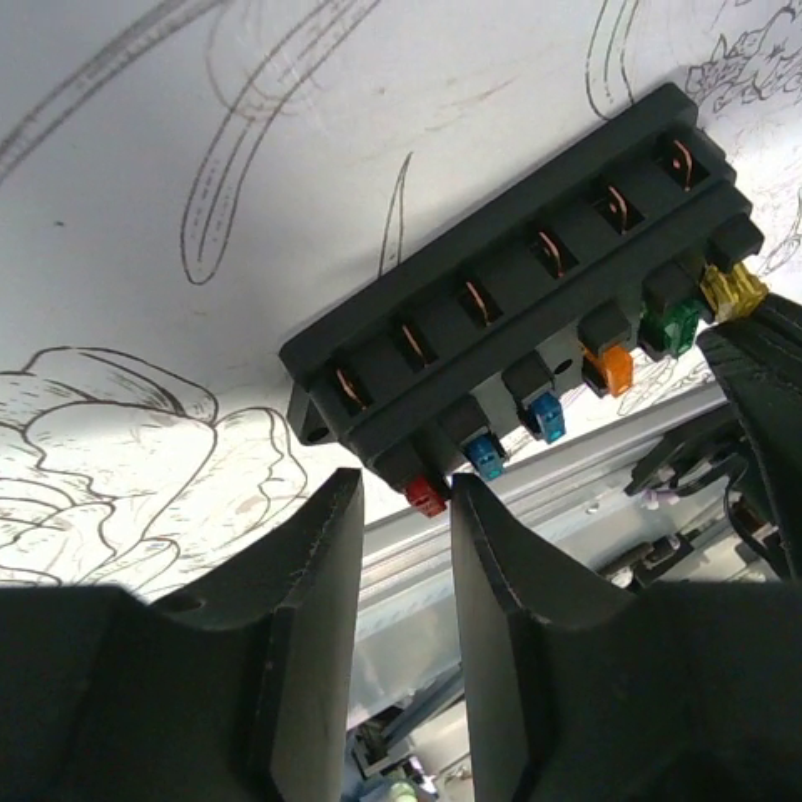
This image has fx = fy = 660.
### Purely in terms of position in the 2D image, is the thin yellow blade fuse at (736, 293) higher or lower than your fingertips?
higher

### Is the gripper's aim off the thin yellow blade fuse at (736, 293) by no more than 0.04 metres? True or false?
false

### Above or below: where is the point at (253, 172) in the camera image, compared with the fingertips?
above

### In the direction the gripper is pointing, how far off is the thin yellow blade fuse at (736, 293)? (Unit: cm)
approximately 1.9 centimetres

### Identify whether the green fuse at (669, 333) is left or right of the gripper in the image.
right

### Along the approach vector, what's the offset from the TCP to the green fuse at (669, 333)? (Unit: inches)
approximately 0.6 inches

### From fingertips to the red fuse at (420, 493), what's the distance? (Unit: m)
approximately 0.020 metres

